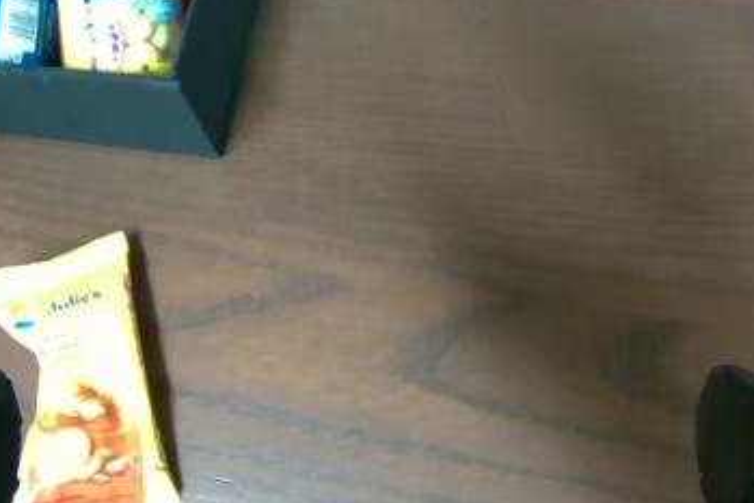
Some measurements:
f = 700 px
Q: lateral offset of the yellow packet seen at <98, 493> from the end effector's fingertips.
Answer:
10 cm to the left.
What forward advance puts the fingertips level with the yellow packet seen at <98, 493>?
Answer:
13 cm.
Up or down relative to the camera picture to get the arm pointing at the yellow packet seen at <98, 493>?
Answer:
Down.
